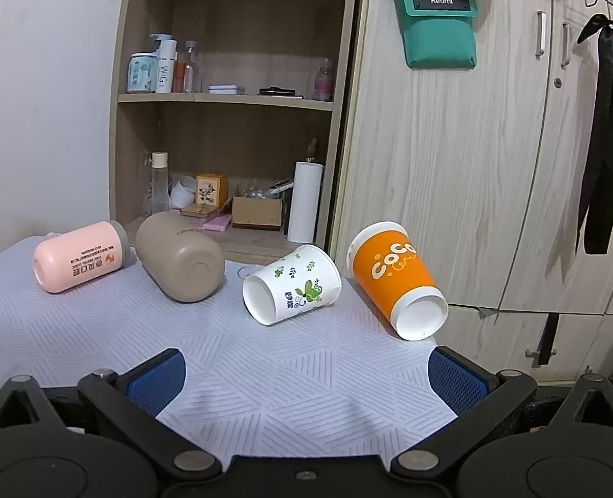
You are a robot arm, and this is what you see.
Query: Is point [42, 365] less than 10 centimeters out from the lens?
Result: No.
Query: Relative to the camera, is point [42, 385] nearer than point [146, 94]?
Result: Yes.
Query: Judging by depth only, is point [192, 289] nearer to the viewer than point [374, 393]?
Result: No.
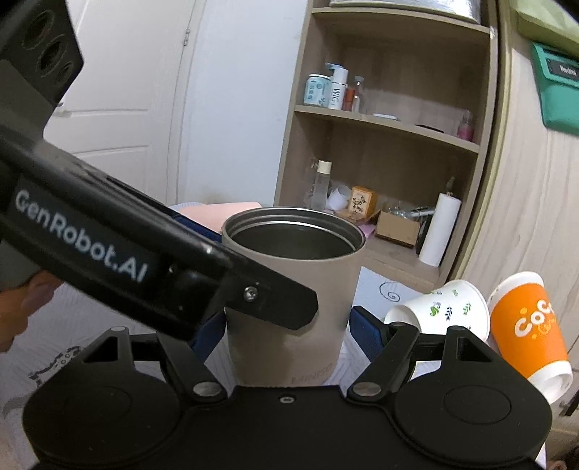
Query: Is point [245, 38] less than 43 centimeters out from the lens?
Result: No.
Query: Relative to the camera, is point [435, 51] nearer than point [156, 122]?
Result: Yes.
Query: Judging by depth only, is point [302, 228] nearer to the viewer than point [446, 286]?
Result: Yes.
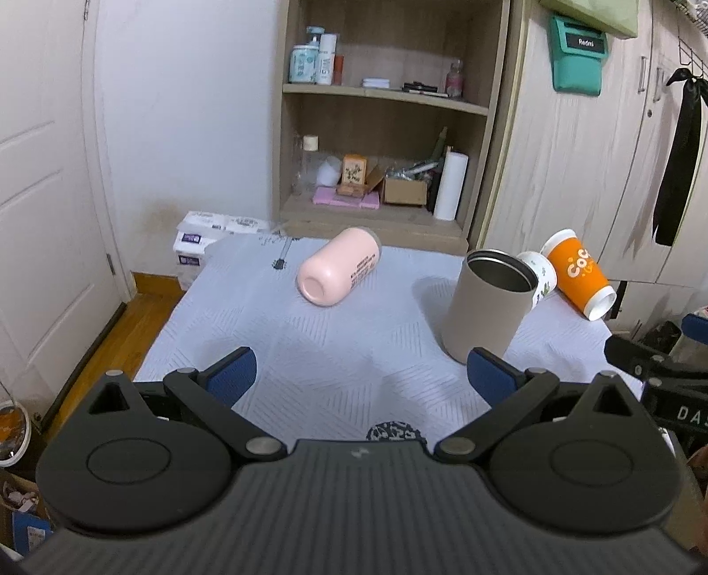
Query: Is point [621, 224] less than 40 centimeters out from the lens?
Result: No.
Query: Relative to the camera, is point [526, 408] nearer than point [282, 312]?
Result: Yes.
Query: Judging by depth only, is point [242, 403] nearer to the viewer than point [421, 374]?
Result: Yes.
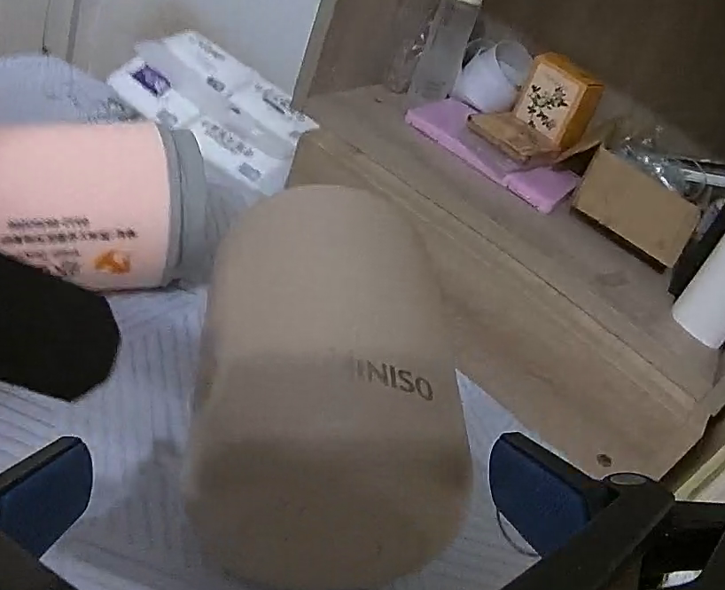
Query: Is point [78, 25] less than 50 centimeters out from the lens?
Result: No.
Query: Relative to the camera, is point [557, 123] nearer than point [198, 211]?
Result: No.
Query: Judging by depth only, is point [687, 448] nearer to the viewer than point [97, 112]?
Result: No.
